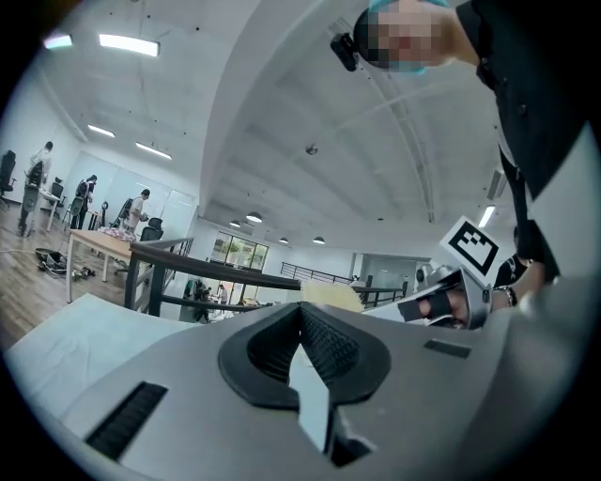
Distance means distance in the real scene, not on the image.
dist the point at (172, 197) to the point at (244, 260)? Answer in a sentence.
As the crow flies, the point at (172, 197) to the point at (244, 260) is 12.2 feet.
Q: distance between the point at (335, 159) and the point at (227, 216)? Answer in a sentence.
Going straight from the point at (335, 159) to the point at (227, 216) covers 16.6 feet.
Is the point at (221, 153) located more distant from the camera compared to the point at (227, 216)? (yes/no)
No.
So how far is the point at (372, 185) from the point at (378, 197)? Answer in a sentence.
From the point at (372, 185) to the point at (378, 197) it is 2.1 feet.
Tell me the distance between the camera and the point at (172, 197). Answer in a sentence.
The point at (172, 197) sits 11.4 feet from the camera.
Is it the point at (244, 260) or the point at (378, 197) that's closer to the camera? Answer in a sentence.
Of the point at (244, 260) and the point at (378, 197), the one in front from the camera's view is the point at (378, 197).
